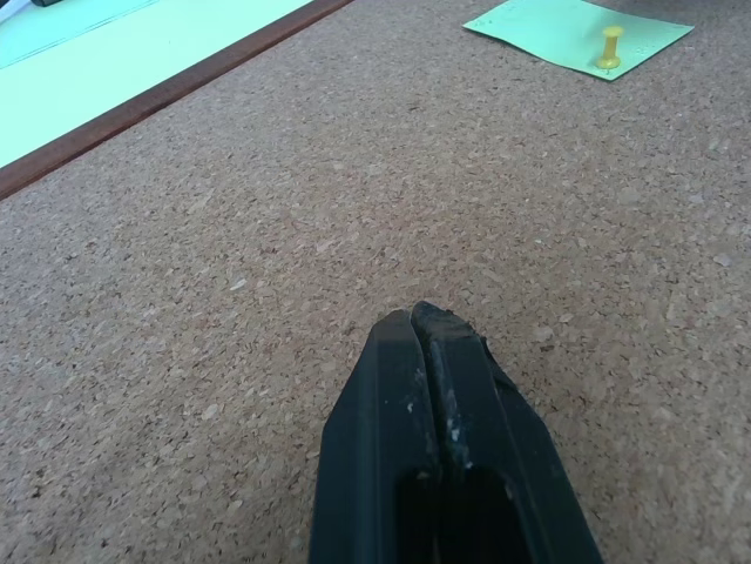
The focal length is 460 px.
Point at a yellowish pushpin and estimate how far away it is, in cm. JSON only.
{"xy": [609, 45], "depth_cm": 16.4}
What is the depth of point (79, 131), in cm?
19.1
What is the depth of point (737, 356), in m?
0.094
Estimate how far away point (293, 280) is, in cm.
12.3
